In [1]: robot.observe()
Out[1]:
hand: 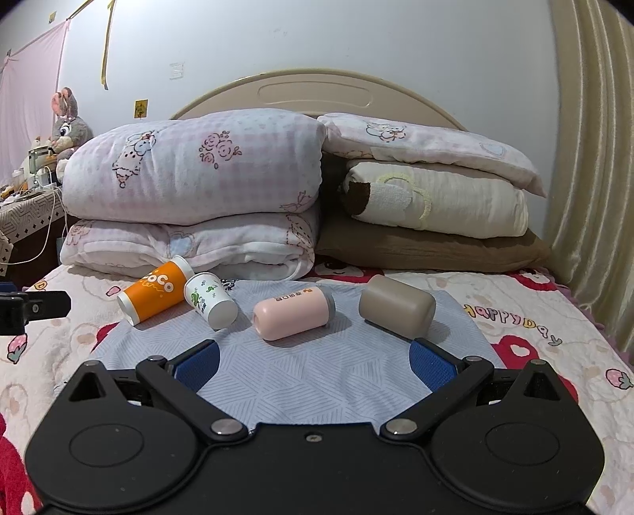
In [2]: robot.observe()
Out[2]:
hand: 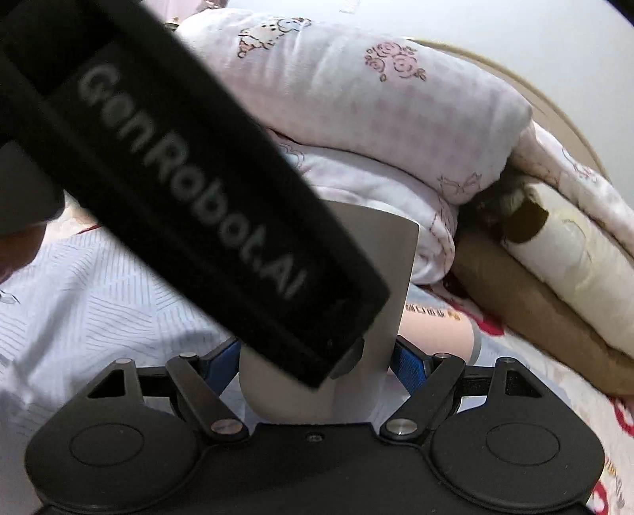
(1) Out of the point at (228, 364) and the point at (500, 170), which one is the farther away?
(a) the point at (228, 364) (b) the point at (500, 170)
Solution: b
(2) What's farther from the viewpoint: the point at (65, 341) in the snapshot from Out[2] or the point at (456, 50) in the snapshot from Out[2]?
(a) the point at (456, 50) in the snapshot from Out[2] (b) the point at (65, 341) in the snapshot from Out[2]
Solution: a
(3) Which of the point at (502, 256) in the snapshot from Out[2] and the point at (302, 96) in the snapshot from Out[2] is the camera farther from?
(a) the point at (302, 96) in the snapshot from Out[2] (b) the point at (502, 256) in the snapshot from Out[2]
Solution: b
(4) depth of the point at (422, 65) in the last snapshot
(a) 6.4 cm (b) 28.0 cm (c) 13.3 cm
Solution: b
